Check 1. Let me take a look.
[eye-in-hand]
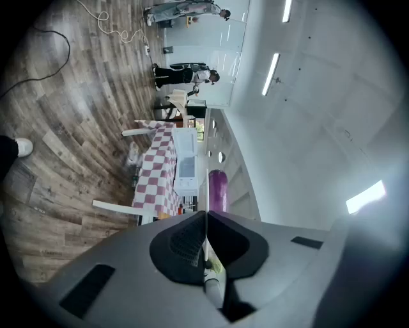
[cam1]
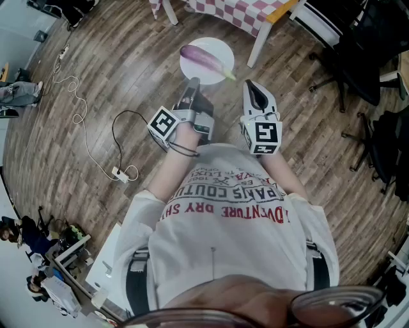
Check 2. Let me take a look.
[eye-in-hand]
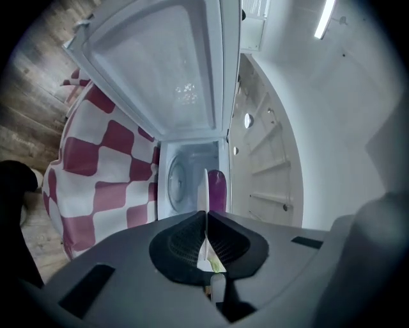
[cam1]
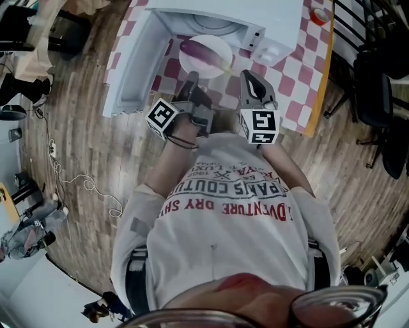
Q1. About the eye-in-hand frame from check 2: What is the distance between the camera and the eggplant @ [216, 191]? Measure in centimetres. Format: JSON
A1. {"answer_cm": 15}

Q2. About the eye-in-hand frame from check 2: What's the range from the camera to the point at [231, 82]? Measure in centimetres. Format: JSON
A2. {"answer_cm": 12}

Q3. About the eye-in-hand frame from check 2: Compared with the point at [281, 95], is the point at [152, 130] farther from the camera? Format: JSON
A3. {"answer": false}

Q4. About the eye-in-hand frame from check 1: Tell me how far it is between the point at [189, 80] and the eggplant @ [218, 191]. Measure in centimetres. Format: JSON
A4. {"answer_cm": 267}

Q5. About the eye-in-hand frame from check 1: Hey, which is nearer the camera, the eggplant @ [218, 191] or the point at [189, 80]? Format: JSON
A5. {"answer": "eggplant @ [218, 191]"}

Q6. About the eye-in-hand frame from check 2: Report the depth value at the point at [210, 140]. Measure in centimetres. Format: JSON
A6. {"answer_cm": 31}

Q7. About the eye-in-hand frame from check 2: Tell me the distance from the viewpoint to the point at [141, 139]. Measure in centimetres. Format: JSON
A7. {"answer_cm": 24}

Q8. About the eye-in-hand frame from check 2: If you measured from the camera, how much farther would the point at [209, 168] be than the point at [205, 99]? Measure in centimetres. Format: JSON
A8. {"answer_cm": 38}

